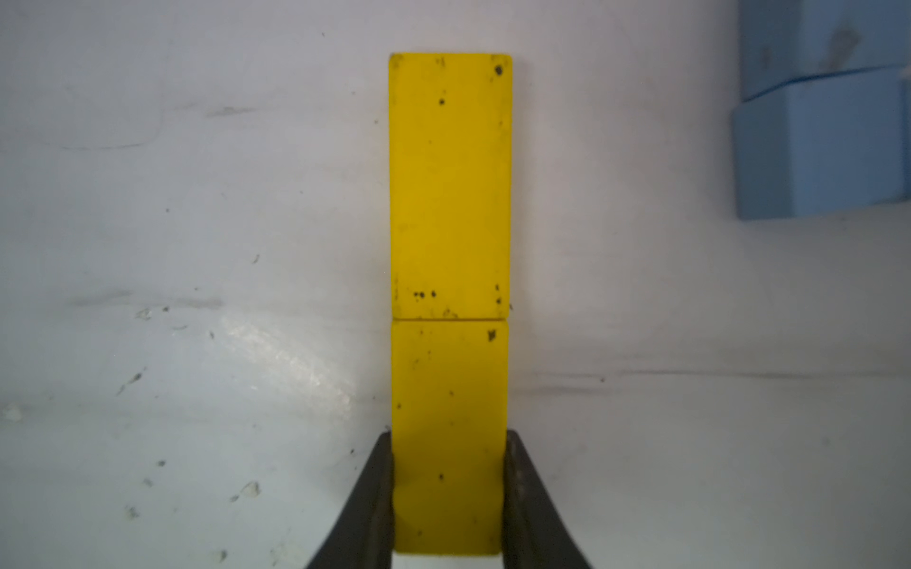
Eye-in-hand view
Vertically, in the gripper's view, how far is the yellow block at column 447, row 356 from the jaws' center line? (Unit: m) Positive means down. -0.035
Guess how far the yellow block at column 447, row 356 is from the lens. (Unit: m) 0.080
